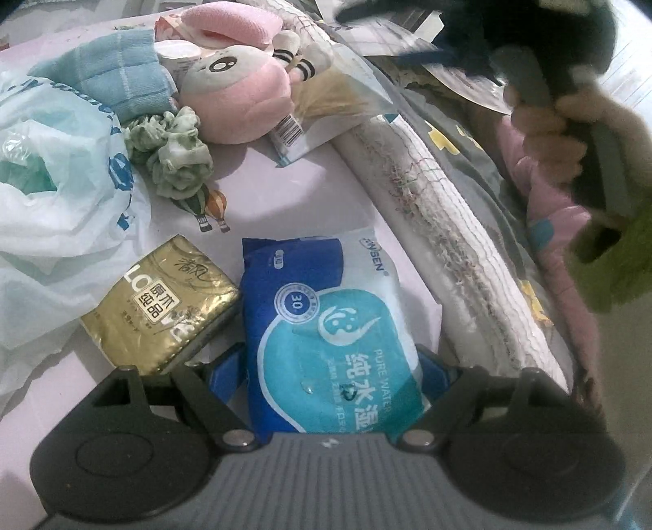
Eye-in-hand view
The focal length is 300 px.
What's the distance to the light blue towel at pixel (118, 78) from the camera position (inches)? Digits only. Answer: 5.0
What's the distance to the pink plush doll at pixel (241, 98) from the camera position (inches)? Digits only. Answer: 7.1
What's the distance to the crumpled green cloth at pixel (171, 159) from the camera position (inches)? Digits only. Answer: 6.0
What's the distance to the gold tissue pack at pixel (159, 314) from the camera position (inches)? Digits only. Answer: 4.9
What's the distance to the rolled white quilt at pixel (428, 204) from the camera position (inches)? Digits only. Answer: 10.2
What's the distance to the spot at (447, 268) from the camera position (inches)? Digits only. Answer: 10.0
